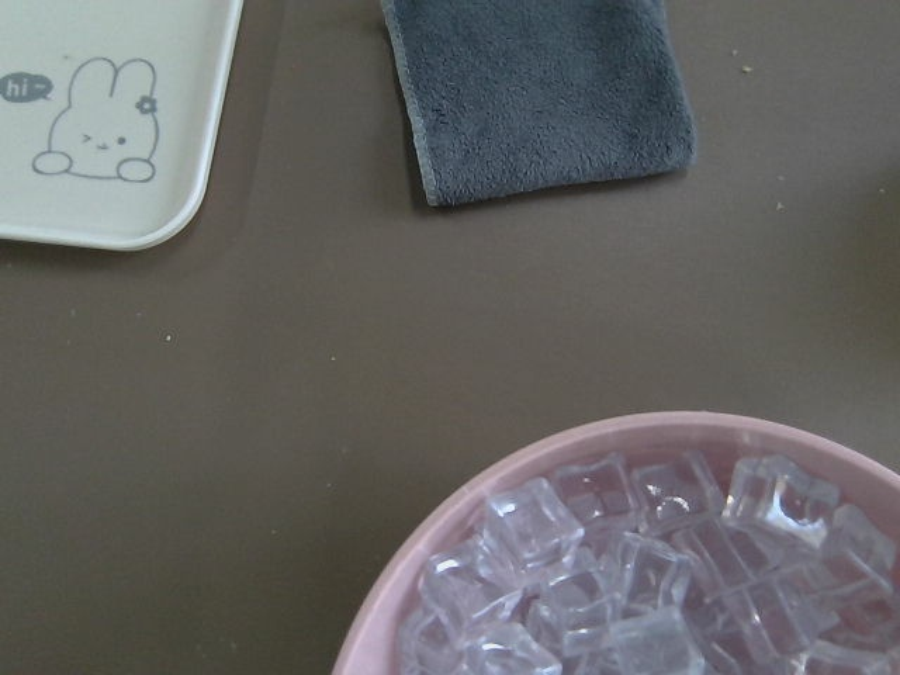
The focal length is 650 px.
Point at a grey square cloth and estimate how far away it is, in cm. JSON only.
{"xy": [532, 94], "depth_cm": 29.5}
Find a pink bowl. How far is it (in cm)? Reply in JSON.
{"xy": [651, 436], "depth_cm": 19.1}
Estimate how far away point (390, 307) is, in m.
0.291
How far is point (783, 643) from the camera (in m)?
0.200
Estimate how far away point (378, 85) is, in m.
0.311
